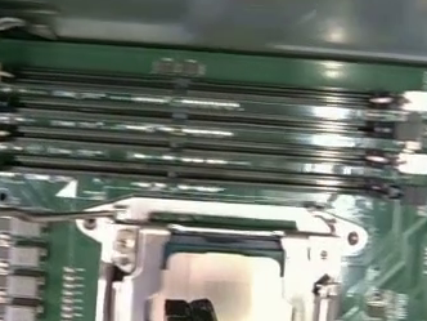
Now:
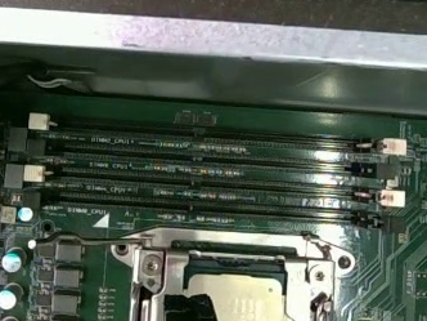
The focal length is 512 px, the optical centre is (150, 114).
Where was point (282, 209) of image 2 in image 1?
[280, 176]
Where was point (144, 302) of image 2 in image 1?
[116, 283]
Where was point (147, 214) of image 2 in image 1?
[119, 182]
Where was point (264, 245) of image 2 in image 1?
[258, 218]
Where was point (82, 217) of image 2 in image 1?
[43, 185]
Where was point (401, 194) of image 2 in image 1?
[424, 158]
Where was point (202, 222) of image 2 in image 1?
[185, 191]
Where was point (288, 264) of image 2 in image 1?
[287, 241]
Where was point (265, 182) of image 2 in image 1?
[261, 144]
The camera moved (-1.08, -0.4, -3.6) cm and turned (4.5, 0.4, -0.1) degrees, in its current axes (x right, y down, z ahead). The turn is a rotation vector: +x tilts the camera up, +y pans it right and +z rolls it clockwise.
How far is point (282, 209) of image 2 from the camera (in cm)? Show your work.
In image 1: (280, 176)
Lens distortion: small
Corrected for the turn = (280, 176) rotated by (-4.5, -0.4, 0.1) degrees = (278, 217)
Parallax in y = 217 - 209 = 8 px, too small to triangulate
Depth ≈ 21.5 cm
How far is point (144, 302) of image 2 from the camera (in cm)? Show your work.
In image 1: (116, 283)
Lens distortion: small
Corrected for the turn = (116, 283) rotated by (-4.5, -0.4, 0.1) degrees = (111, 329)
Parallax in x = 111 - 144 = -33 px
Pixels from centre = 111 - 150 = -39 px
Depth = (focal length × move right - pixels from centre × move ahead) / parallax = (512 × (-1.08) - (-39) × (-3.6)) / (-33) = (-552.96 - 140.4) / (-33) = -693.36 / (-33) = 21.0 cm
